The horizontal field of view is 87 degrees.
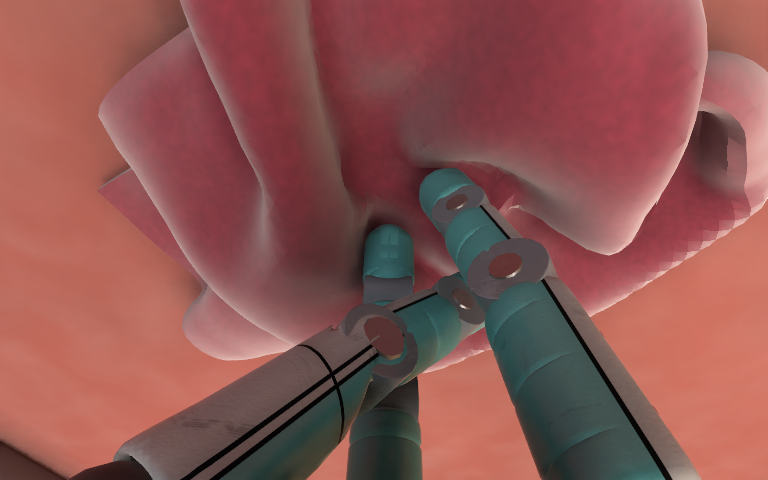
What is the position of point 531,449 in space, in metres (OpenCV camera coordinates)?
(0.022, 0.031, 0.061)

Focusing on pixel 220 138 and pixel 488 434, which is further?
pixel 488 434

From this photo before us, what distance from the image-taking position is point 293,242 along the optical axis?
0.11 metres

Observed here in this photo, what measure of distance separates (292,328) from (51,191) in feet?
0.41

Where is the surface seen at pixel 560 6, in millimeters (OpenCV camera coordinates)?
(36, -48, 83)

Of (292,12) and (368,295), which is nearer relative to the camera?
(292,12)

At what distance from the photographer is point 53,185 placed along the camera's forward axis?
170 mm

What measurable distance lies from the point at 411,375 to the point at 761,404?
295 millimetres

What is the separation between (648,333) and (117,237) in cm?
27.1

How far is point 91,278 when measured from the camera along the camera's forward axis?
20.4 cm

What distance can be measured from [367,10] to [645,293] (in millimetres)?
184

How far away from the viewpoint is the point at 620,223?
11.0 cm

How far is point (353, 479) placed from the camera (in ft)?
0.32

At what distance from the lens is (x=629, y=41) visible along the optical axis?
0.272 feet

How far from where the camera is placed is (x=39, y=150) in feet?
0.53

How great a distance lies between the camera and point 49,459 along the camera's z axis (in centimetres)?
33.8

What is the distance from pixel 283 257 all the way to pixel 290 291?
0.056ft

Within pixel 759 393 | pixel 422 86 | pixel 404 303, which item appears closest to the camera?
pixel 404 303

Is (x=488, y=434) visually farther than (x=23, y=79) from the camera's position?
Yes

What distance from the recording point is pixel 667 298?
201 mm

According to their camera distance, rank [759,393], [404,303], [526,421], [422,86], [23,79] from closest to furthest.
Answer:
[526,421] < [404,303] < [422,86] < [23,79] < [759,393]

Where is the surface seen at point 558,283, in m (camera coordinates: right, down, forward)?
(0.033, 0.008, 0.076)

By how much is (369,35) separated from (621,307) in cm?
18.1
